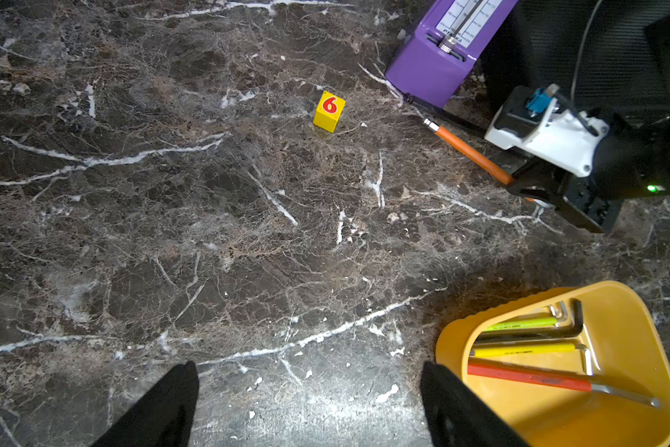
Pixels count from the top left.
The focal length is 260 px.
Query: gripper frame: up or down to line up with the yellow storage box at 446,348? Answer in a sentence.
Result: For pointing at the yellow storage box at 446,348, the required vertical shift in the gripper's frame is down.
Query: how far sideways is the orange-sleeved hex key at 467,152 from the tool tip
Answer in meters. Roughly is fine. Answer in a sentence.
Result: The left/right gap between the gripper fingers and the orange-sleeved hex key at 467,152 measures 0.20 meters right.
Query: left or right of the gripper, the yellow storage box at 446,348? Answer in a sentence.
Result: The yellow storage box at 446,348 lies to the gripper's right.
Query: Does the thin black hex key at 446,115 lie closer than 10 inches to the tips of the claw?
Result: no
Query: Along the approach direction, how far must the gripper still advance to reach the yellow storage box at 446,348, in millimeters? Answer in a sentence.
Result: Counting only the direction the gripper points, the yellow storage box at 446,348 is ahead of the jaw tips by 136 millimeters.
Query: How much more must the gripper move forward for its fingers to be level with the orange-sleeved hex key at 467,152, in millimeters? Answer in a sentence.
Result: The approach depth from the fingertips to the orange-sleeved hex key at 467,152 is about 284 millimeters.
